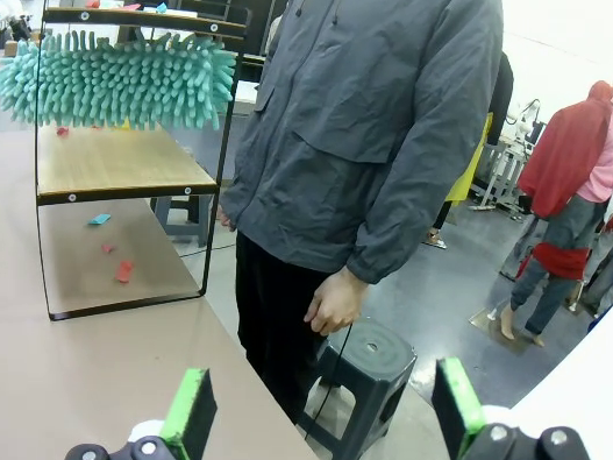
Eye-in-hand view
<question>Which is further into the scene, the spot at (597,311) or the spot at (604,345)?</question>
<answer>The spot at (597,311).</answer>
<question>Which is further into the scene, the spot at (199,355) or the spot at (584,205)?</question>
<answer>The spot at (584,205).</answer>
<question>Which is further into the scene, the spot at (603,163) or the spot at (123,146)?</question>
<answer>The spot at (603,163).</answer>
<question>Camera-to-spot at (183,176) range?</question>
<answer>47.9cm.</answer>
